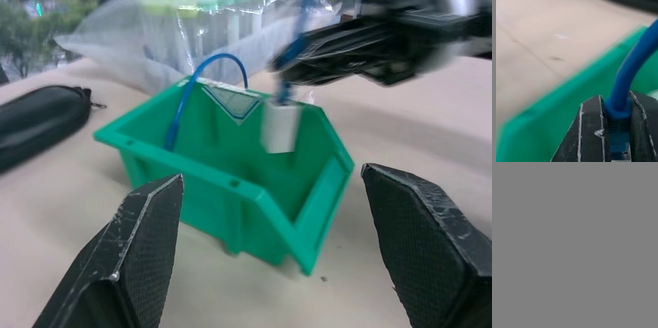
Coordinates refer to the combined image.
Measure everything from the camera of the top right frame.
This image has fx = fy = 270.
What distance is point (629, 41) from the camera at? Tell me briefly.
Estimated at 9.1 inches.
What distance is point (575, 80) from the camera at? Tell me briefly.
Estimated at 8.0 inches.
What distance is point (632, 54) from the camera at? Tell me briefly.
Estimated at 2.8 inches.
What distance is point (607, 66) from the camera at? Tell me briefly.
Estimated at 8.4 inches.
